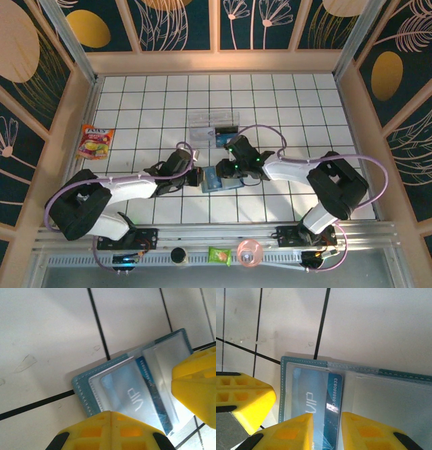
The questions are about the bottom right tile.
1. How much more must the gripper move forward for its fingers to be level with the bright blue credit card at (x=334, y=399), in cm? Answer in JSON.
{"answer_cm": 2.3}
